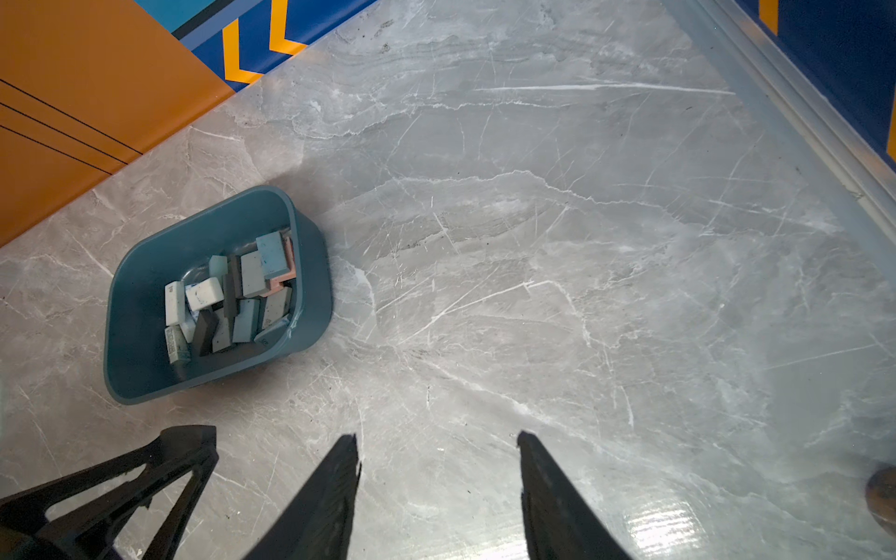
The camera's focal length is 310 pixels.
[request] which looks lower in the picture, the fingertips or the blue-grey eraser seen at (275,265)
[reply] the fingertips
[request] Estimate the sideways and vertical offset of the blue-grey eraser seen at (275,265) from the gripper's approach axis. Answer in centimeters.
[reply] 17.0 cm left, 5.0 cm down
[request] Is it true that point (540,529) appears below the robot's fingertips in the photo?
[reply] yes
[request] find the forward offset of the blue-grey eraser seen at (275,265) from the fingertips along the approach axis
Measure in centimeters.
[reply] 23.0 cm
